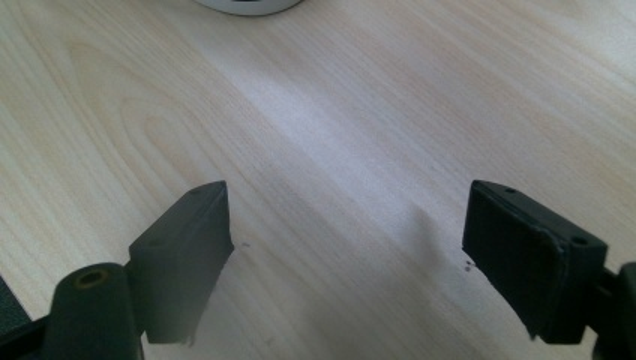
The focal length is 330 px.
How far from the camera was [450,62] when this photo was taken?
5.35 inches

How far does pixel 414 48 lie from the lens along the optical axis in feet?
0.451

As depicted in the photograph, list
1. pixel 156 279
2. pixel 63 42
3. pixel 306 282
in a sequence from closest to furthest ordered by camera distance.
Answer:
pixel 156 279 → pixel 306 282 → pixel 63 42

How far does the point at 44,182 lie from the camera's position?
124 mm

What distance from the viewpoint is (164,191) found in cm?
12.3

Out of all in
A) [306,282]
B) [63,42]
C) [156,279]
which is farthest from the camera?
[63,42]

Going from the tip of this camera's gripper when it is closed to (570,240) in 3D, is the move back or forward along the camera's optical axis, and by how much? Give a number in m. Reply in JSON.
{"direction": "back", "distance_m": 0.050}

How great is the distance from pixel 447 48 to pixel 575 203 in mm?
78

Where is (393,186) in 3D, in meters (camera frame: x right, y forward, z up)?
(0.029, 0.123, -0.003)

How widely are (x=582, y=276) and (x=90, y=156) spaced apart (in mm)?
156

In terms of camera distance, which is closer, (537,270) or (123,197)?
(537,270)

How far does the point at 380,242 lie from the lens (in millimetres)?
118

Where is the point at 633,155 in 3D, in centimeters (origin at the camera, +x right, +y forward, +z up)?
(12.3, 12.6, 0.9)

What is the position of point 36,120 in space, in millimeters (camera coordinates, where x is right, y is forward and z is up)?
(-112, 130, 24)

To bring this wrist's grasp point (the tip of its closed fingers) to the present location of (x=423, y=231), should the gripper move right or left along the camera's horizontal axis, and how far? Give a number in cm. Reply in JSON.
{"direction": "right", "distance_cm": 3.0}

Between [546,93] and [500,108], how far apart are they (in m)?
0.021

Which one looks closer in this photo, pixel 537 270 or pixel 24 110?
pixel 537 270

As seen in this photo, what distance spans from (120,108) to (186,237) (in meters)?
0.092

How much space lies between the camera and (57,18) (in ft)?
0.462

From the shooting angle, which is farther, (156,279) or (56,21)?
(56,21)

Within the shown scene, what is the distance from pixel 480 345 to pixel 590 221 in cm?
6.2

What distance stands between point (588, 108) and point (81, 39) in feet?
0.699

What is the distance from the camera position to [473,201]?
0.089 m

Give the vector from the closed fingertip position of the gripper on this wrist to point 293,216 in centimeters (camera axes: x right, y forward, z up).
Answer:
(-1.8, 0.8, -0.7)

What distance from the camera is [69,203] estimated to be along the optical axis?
0.400 feet

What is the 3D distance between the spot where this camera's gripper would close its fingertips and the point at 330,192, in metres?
0.011

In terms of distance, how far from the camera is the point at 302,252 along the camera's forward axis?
11.7 centimetres
